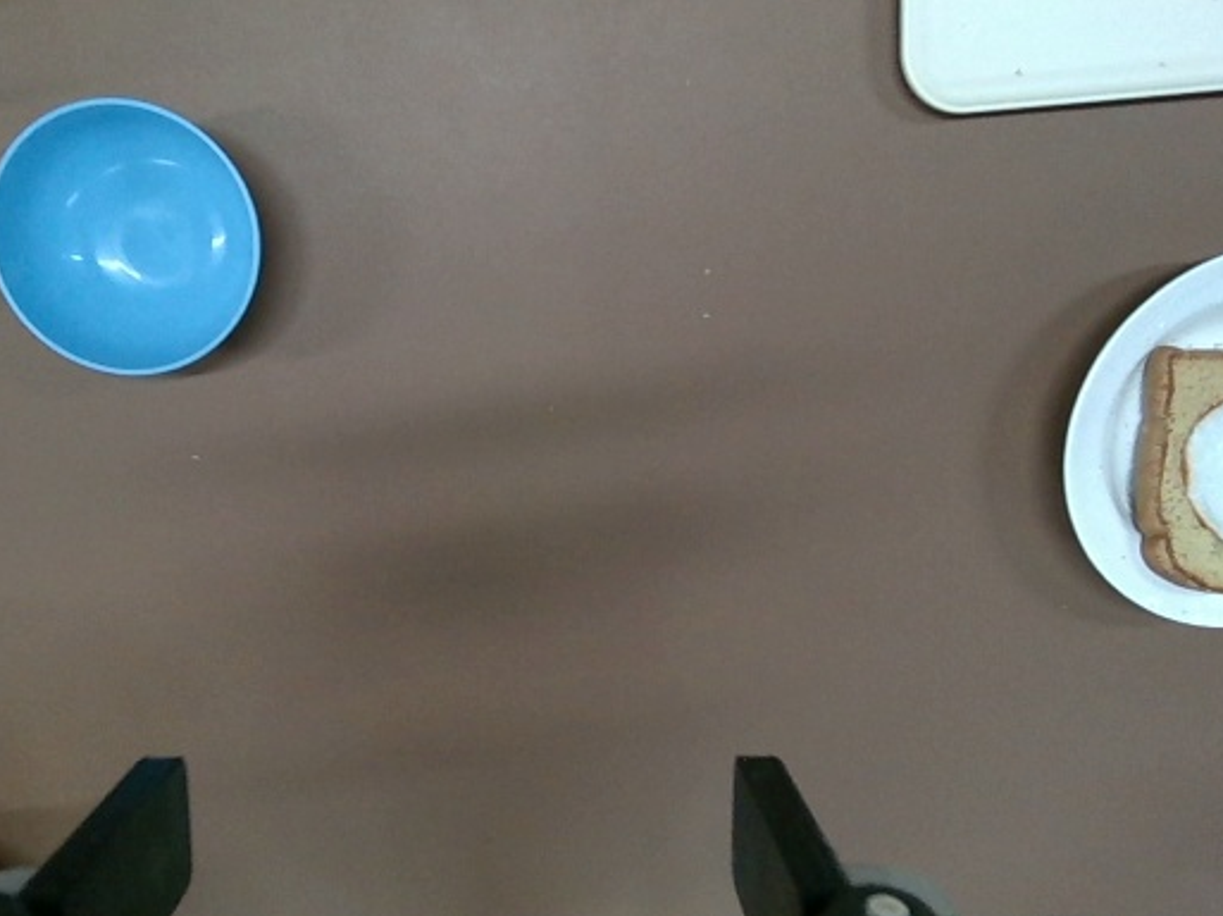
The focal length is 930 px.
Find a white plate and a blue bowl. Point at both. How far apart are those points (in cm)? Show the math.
White plate: at (1221, 304), depth ≈ 50.1 cm
Blue bowl: at (120, 215), depth ≈ 49.2 cm
Difference in the image plane ≈ 60.0 cm
Depth difference = 50.1 − 49.2 = 0.9 cm
Straight-line distance = √(difference in the image plane² + depth difference²) = √(60.0² + 0.9²) = 60.0 cm
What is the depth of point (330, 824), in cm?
58.3
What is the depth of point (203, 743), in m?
0.569
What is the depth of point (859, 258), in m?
0.514
